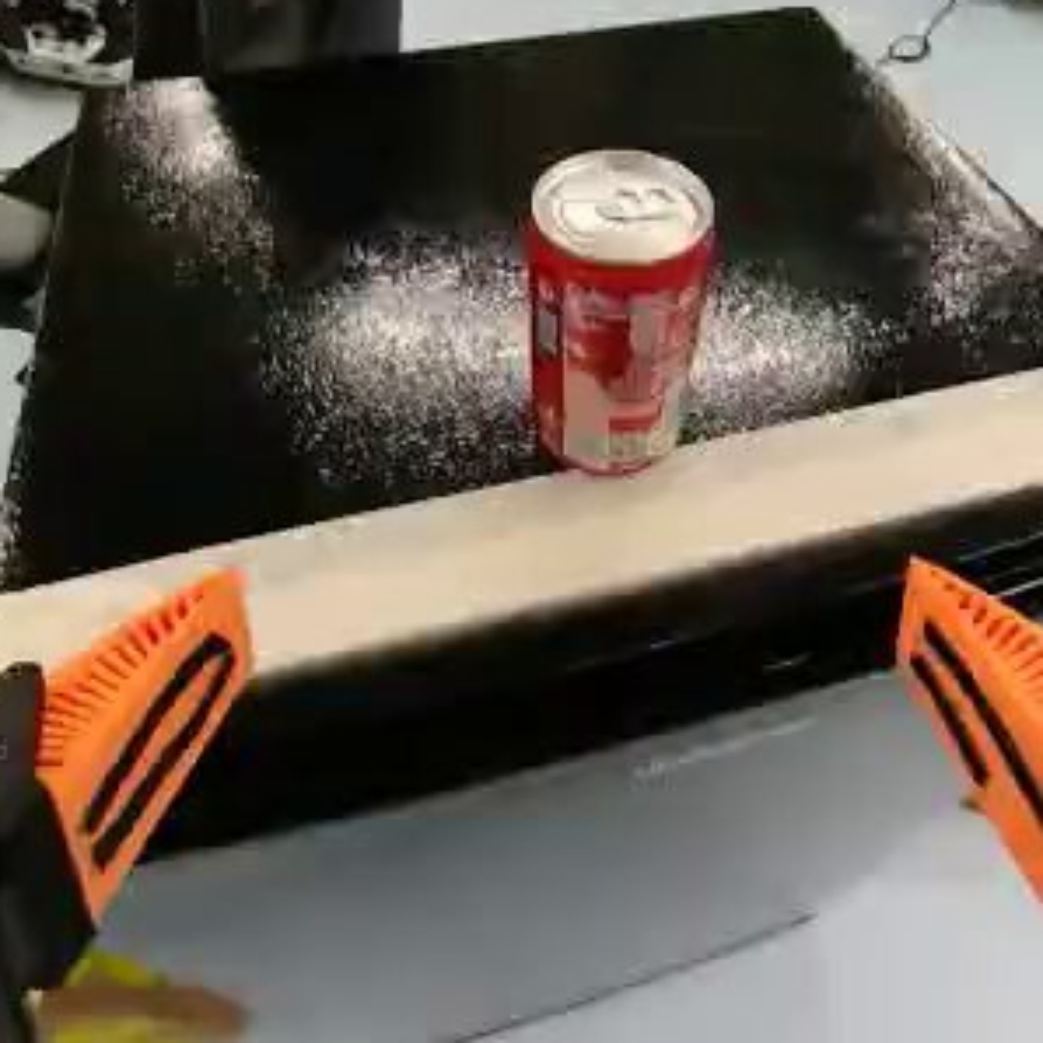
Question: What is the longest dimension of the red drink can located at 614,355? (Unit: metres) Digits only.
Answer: 0.112

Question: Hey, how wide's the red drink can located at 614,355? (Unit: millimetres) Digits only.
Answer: 54

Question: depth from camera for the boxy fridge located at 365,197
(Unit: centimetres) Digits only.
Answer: 42.9

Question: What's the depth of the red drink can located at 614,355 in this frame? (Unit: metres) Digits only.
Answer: 0.264

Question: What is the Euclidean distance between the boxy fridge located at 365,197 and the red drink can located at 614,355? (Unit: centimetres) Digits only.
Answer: 22.4

